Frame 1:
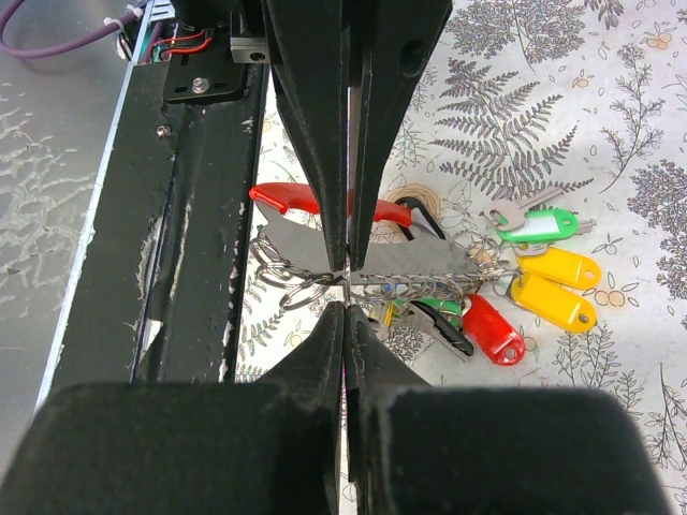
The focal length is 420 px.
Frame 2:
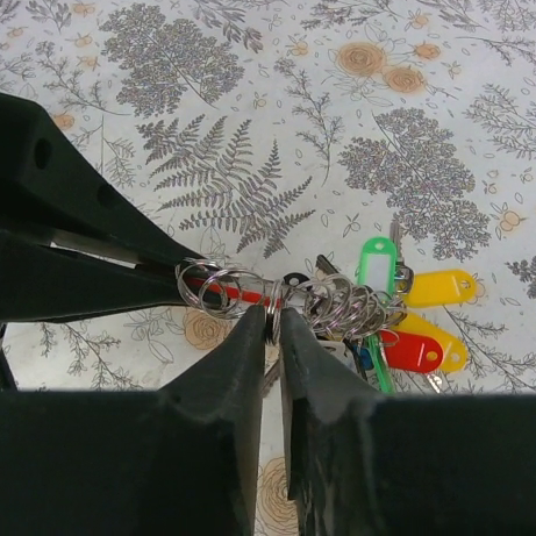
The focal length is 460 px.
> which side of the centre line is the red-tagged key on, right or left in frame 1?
Right
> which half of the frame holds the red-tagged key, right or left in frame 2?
Right
